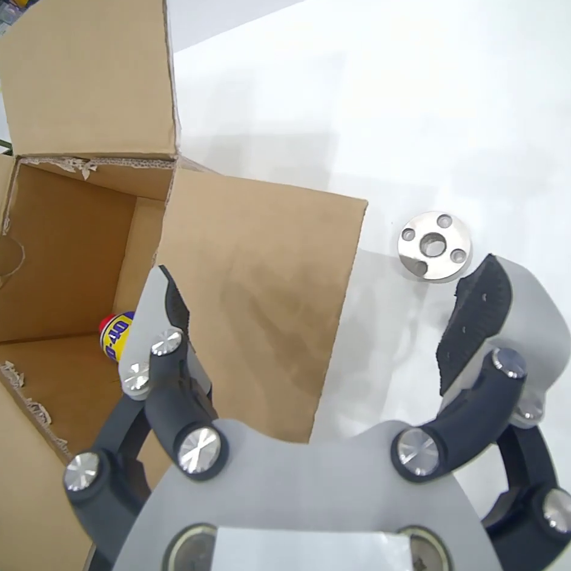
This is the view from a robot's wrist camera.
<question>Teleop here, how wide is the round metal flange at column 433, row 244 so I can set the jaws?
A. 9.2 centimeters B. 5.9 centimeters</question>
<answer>B</answer>
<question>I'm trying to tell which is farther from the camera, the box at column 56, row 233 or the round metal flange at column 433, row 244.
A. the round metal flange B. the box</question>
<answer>B</answer>
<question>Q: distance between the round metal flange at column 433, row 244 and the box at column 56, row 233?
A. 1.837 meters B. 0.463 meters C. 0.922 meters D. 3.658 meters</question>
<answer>B</answer>
